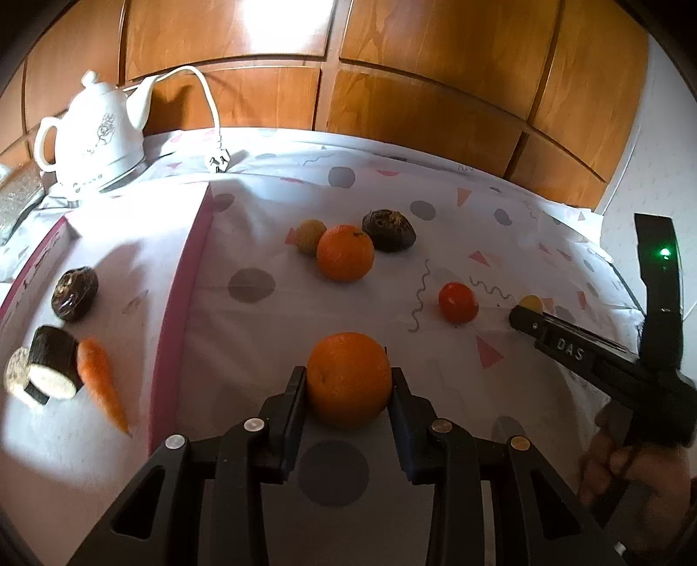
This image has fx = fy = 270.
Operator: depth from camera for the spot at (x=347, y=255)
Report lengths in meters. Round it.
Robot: 0.17 m
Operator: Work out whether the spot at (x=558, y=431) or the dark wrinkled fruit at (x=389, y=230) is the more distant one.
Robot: the dark wrinkled fruit at (x=389, y=230)
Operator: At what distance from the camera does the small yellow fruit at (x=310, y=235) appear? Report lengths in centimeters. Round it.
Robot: 19 cm
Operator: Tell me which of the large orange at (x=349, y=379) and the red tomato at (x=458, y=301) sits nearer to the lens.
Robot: the large orange
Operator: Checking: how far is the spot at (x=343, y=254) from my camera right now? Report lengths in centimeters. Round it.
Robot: 17 cm
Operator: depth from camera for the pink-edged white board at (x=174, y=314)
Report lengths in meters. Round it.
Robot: 0.11 m
